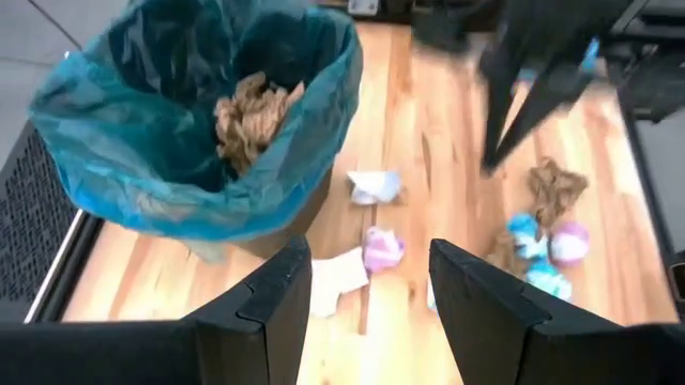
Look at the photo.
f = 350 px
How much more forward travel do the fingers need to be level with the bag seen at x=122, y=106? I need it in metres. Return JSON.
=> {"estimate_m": 0.193}
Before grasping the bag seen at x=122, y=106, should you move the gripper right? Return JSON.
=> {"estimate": false}
